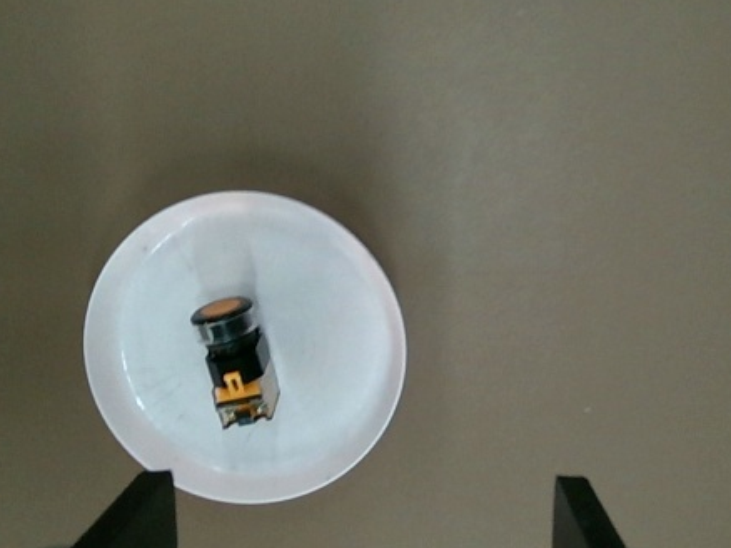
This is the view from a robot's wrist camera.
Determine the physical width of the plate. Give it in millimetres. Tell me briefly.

It's about 186 mm across.

